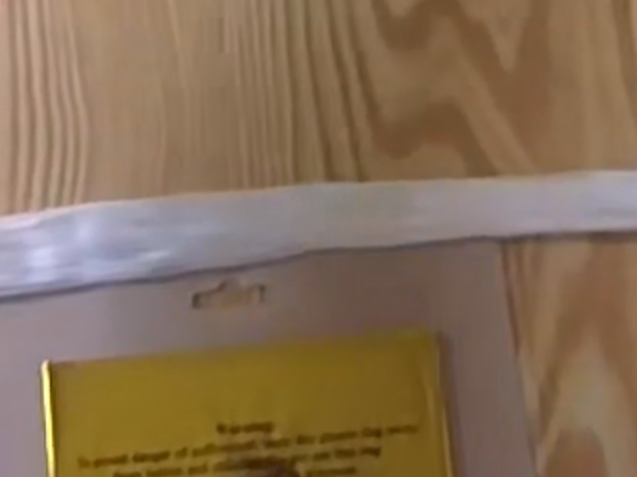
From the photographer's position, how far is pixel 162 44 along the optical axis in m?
0.473

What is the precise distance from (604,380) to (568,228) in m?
0.056

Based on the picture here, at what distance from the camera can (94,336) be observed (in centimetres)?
44.4

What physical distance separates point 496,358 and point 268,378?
0.266 feet

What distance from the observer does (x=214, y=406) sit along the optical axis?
0.438 meters

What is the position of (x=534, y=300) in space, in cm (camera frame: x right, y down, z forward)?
(7.7, 2.2, 45.7)

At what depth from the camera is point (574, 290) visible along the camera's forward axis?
458mm

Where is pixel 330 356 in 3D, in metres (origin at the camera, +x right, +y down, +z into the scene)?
(0.004, 0.041, 0.443)

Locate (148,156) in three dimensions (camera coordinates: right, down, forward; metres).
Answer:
(-0.062, -0.030, 0.465)

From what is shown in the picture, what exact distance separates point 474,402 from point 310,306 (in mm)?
67

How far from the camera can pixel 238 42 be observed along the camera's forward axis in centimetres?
47.4

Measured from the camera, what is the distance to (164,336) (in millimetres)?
445

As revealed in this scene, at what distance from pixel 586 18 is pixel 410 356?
145 millimetres

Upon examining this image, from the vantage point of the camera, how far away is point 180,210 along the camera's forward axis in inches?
17.62

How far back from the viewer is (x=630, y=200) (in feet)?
1.514

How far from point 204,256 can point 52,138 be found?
0.072m

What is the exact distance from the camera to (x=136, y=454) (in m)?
0.432
